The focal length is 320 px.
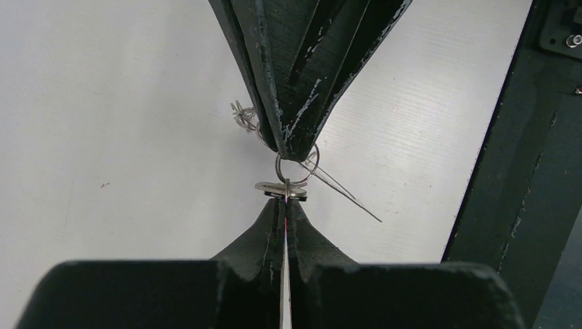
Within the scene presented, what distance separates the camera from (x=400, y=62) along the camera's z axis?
0.349 meters

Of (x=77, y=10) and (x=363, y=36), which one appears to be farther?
(x=77, y=10)

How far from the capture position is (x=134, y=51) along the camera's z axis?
354mm

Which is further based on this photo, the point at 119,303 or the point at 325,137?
the point at 325,137

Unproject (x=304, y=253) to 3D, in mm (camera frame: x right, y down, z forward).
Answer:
(4, 23, 83)

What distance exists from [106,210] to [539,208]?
20.32 inches

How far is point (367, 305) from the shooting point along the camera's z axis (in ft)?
0.101

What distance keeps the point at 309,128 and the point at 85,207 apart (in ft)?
1.190

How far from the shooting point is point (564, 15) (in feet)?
1.098

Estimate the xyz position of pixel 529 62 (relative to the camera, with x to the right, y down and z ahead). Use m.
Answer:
(0.266, -0.113, 0.348)

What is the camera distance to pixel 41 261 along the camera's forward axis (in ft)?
1.266

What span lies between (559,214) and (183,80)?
46.5 centimetres

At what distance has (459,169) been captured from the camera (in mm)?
362

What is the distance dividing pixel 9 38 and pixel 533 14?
1.918ft

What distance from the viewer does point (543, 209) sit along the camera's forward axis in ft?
1.201

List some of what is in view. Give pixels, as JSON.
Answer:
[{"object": "small ring", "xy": [296, 168]}]

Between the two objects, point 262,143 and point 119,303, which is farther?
point 262,143

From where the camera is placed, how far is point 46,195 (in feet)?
1.232
